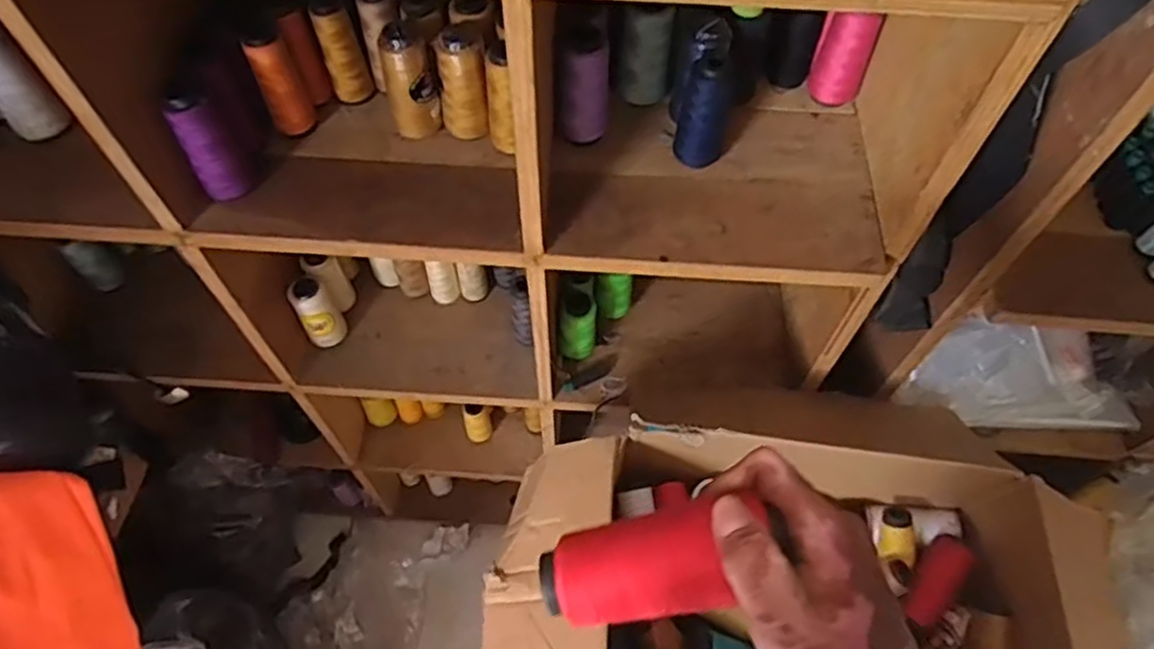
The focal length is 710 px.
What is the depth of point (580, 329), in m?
0.898
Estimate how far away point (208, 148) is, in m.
0.634
